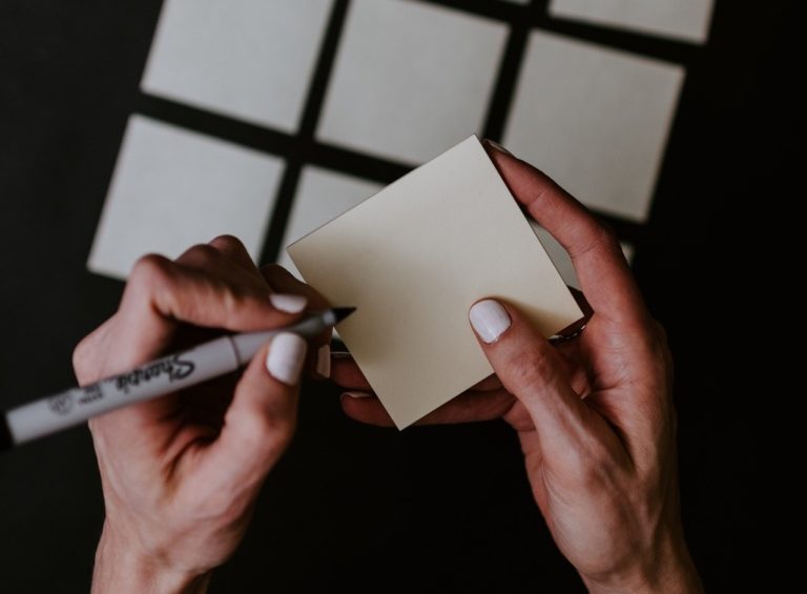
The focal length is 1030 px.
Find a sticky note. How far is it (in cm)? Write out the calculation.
Location: (431, 278)
Opposite edges: (364, 372), (500, 177)
Apparent size = √((500 - 364)² + (372 - 177)²) = 238 px
Physical size ≈ 8.5 cm
Depth = focal length × physical size / apparent size = 1030 × 8.5 / 238 = 36.8 cm
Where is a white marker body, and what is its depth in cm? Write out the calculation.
Location: (147, 383)
Opposite edges: (8, 430), (333, 316)
Apparent size = √((333 - 8)² + (430 - 316)²) = 344 px
Physical size ≈ 10.4 cm
Depth = focal length × physical size / apparent size = 1030 × 10.4 / 344 = 31.1 cm
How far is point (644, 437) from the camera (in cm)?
36.5
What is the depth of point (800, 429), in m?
0.55
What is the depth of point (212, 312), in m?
0.32
